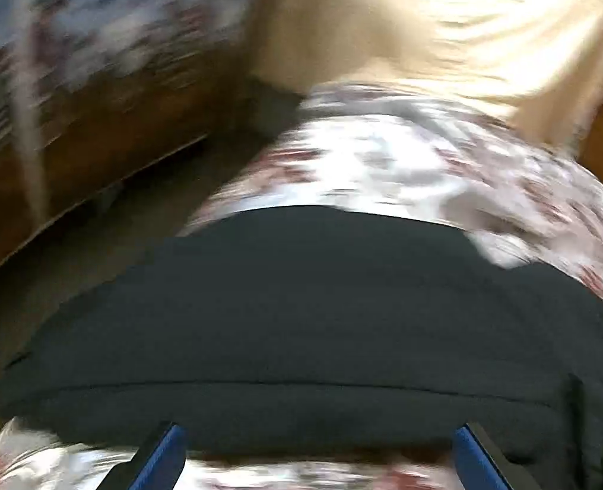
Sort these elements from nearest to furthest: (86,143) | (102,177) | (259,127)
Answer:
(86,143)
(102,177)
(259,127)

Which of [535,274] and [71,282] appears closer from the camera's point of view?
[535,274]

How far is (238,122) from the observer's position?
134.2 cm

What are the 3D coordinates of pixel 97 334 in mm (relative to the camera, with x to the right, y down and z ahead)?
(-114, 44, 176)

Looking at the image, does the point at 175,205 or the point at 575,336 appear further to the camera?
the point at 175,205

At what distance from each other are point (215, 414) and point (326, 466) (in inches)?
2.35

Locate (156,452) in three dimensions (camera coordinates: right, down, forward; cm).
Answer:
(-4.1, 5.4, 8.3)

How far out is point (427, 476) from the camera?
0.161 m

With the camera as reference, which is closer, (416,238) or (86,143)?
(416,238)

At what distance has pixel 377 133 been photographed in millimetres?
457

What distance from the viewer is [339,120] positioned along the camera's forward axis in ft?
1.528

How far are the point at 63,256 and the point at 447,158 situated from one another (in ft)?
2.755

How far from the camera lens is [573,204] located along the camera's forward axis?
832 millimetres

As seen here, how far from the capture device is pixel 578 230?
1.877 feet

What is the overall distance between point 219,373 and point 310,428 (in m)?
0.050

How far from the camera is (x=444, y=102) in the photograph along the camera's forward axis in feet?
2.594

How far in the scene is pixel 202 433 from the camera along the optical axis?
142 millimetres

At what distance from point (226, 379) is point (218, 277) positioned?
2.60 inches

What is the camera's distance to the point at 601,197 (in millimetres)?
1071

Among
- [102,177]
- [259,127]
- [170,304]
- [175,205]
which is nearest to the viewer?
[170,304]

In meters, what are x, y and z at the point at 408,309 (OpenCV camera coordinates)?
(0.066, 0.039, 0.219)

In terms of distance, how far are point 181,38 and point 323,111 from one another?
1.170 feet

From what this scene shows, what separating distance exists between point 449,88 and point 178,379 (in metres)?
1.041
